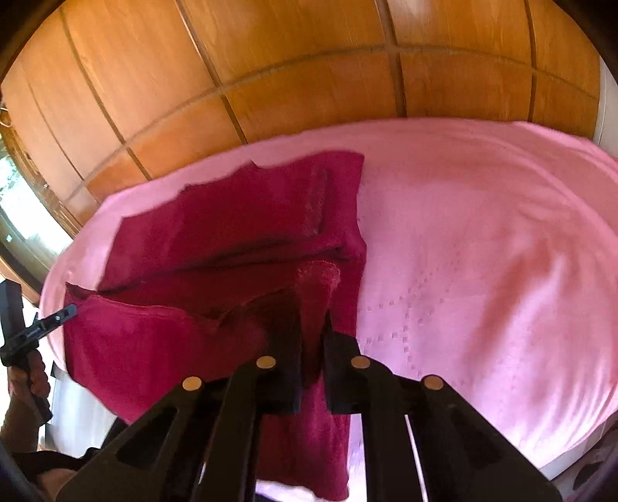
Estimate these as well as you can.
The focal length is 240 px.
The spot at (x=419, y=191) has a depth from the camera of 237 millimeters.
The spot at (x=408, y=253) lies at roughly 195 millimeters from the camera.
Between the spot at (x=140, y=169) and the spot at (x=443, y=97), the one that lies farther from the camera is the spot at (x=140, y=169).
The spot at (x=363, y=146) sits 347 millimeters from the camera.
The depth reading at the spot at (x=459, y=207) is 210 millimeters.
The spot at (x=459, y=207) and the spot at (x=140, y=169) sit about 857 millimeters from each other.
